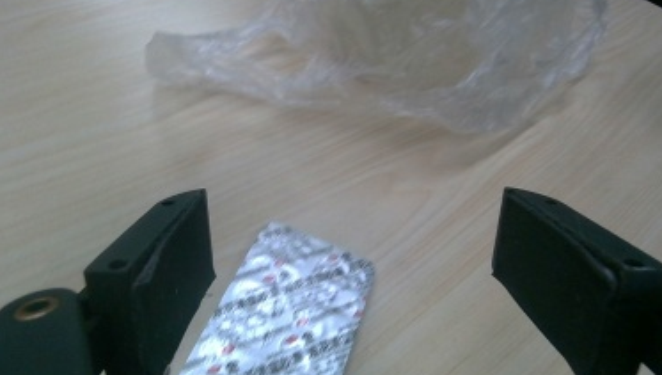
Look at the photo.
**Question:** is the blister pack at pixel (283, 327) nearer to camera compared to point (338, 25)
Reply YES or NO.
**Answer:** YES.

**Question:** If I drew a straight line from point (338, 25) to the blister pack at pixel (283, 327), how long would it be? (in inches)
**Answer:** 5.8 inches.

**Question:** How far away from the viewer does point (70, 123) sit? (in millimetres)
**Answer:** 214 millimetres.

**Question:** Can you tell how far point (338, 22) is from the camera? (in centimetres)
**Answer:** 19.5 centimetres.

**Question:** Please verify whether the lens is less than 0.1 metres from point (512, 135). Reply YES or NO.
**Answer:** NO.

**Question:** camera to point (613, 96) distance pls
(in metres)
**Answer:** 0.318 metres.

